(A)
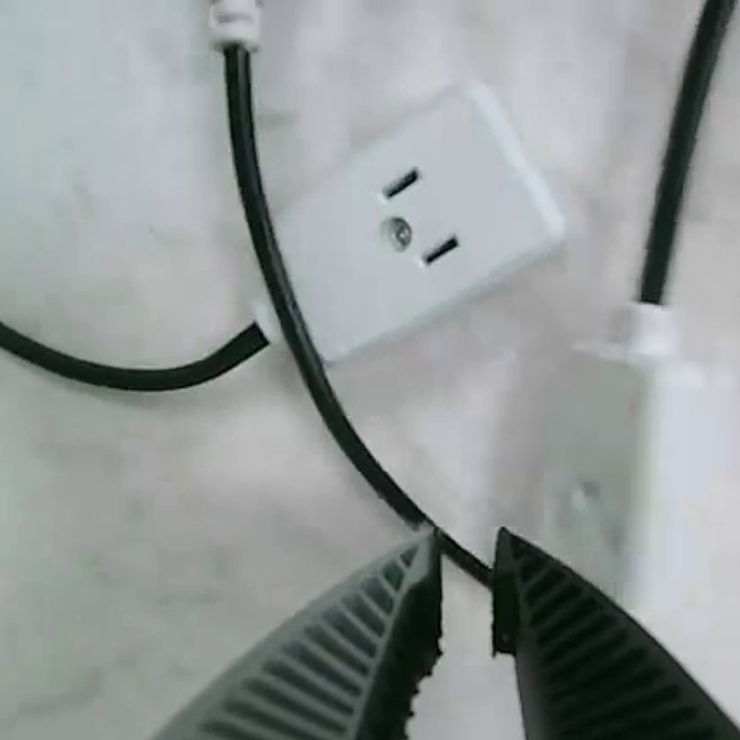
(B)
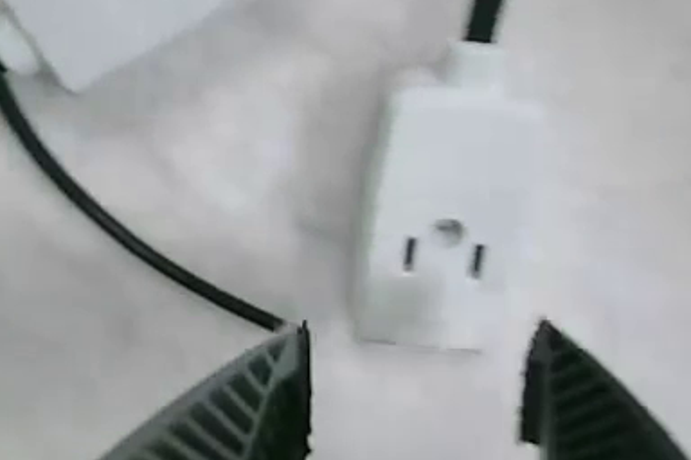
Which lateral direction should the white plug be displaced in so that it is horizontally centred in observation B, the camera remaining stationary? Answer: left
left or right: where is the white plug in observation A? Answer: right
